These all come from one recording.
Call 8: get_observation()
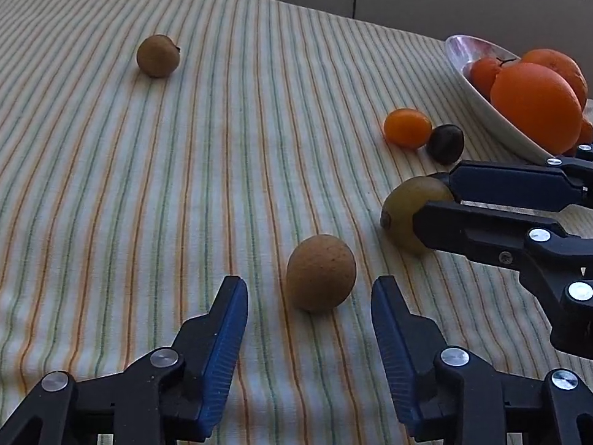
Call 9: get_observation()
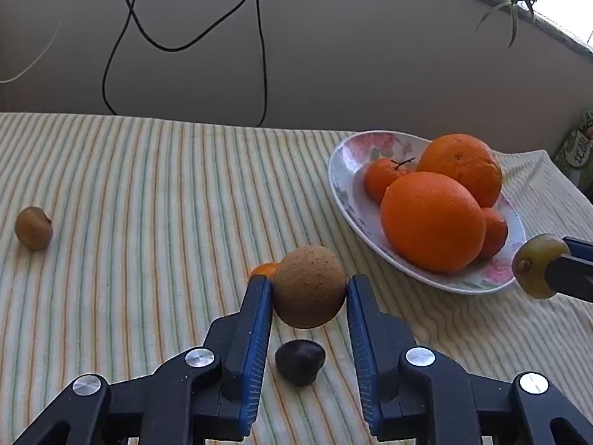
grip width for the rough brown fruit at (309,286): 0.024m
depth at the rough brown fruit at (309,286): 0.116m
